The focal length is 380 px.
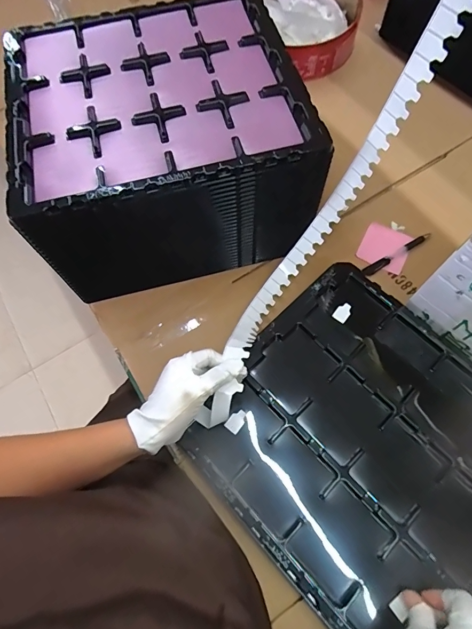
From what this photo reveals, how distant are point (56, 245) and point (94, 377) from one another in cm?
102.9

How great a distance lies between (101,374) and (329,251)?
107.5cm

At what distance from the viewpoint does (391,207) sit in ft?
2.152

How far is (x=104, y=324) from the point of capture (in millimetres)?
582

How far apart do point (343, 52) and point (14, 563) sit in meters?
0.932

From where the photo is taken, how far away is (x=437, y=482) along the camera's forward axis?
0.442m

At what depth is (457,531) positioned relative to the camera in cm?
42.4

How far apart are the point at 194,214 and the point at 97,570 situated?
1.236 feet

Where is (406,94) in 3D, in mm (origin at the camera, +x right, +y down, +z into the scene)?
(175, -227, 384)

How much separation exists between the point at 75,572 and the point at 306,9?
40.30 inches

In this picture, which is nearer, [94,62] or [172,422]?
[172,422]

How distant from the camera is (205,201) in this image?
46.0cm

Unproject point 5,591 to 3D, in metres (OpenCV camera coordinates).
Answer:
(-0.133, 0.160, 0.218)

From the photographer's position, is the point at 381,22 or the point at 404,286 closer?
the point at 404,286

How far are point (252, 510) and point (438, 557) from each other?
0.207m

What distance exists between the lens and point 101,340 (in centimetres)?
135.2

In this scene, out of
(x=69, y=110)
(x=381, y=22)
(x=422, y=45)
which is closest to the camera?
(x=422, y=45)

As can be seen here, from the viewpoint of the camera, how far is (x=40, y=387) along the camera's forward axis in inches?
51.79

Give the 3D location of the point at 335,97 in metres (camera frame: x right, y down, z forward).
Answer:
(0.218, -0.475, 0.816)

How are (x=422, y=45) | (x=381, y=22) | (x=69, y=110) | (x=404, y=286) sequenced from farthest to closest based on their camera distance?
(x=381, y=22)
(x=404, y=286)
(x=69, y=110)
(x=422, y=45)

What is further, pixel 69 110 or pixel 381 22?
pixel 381 22

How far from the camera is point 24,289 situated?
139.2cm

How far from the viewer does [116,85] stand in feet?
1.599
